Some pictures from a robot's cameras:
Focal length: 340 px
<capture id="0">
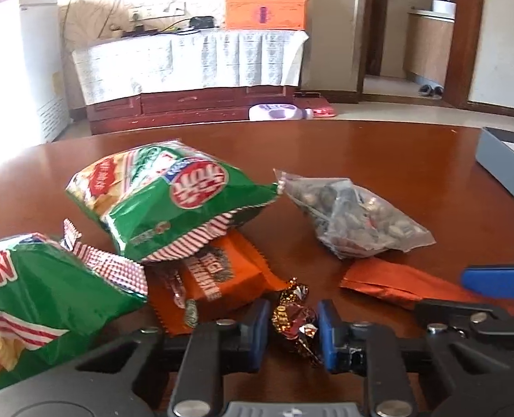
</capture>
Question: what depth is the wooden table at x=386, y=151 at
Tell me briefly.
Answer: Looks like 340 mm.

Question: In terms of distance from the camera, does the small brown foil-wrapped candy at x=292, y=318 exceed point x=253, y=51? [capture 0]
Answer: no

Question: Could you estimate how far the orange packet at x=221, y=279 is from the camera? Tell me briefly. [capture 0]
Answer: Estimated at 161 mm.

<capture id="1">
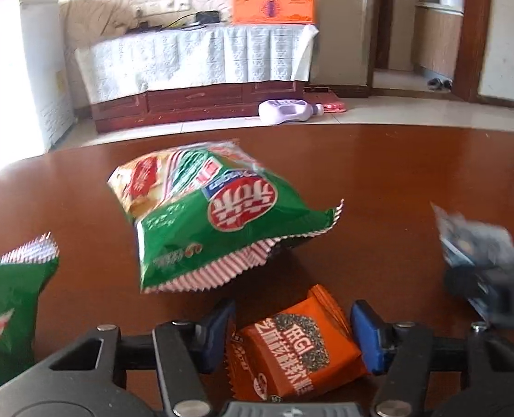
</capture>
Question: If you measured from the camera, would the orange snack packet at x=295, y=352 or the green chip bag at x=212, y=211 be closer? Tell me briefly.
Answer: Closer: the orange snack packet

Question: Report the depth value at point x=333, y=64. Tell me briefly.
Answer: 2098 mm.

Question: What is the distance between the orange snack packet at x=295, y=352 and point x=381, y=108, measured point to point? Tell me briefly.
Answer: approx 2138 mm

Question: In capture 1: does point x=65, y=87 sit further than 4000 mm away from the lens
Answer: no

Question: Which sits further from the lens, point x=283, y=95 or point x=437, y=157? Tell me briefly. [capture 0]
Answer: The more distant is point x=283, y=95.

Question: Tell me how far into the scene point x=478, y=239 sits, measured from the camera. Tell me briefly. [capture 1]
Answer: It's roughly 154 mm from the lens.

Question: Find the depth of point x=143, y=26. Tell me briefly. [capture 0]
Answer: Maybe 1859 mm.

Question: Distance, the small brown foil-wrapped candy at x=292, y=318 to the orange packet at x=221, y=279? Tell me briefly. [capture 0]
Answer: Best guess: 39 mm.

